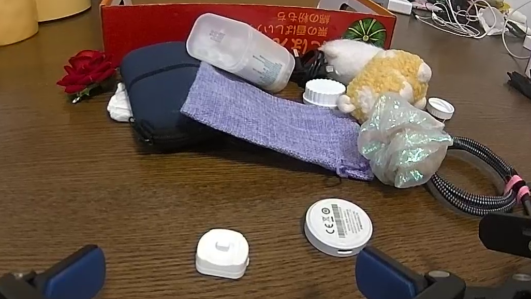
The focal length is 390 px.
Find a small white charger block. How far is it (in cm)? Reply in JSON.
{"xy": [220, 248], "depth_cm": 19.8}
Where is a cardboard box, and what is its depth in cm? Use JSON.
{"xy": [301, 12], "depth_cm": 37.9}
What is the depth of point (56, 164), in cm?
26.1
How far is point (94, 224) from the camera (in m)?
0.22
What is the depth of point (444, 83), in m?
0.44
